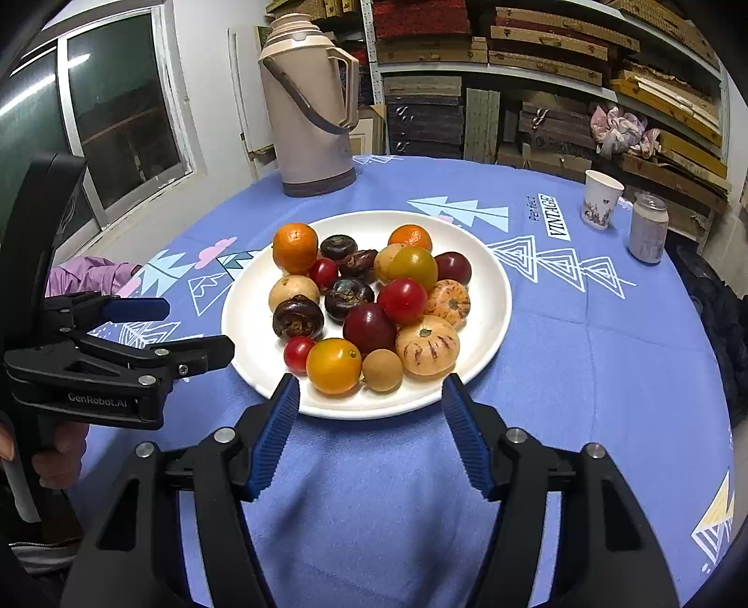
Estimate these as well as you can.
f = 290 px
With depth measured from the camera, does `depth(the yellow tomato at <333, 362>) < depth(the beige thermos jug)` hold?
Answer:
yes
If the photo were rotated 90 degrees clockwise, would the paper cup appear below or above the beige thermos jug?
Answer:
below
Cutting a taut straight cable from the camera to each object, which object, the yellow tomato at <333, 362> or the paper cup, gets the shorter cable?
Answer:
the yellow tomato
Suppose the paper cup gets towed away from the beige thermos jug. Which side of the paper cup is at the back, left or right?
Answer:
left
